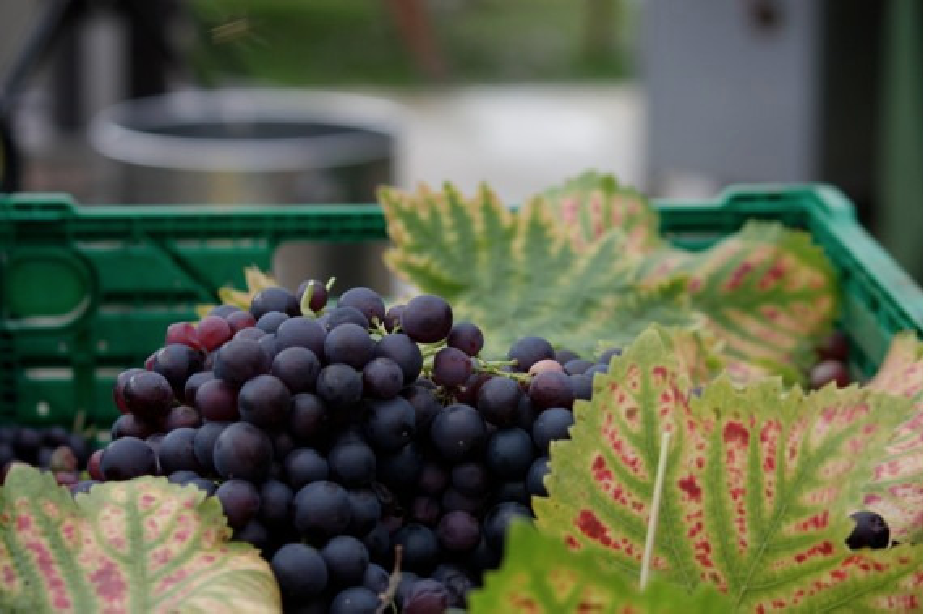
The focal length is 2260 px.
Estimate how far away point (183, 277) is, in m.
0.90
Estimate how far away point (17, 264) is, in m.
0.90
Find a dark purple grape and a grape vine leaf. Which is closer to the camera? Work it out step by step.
Dark purple grape: pixel (243, 452), depth ~ 59.6 cm
Grape vine leaf: pixel (522, 272), depth ~ 79.3 cm
Depths: 59.6 < 79.3
Closer to the camera: dark purple grape
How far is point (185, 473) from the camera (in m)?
0.61
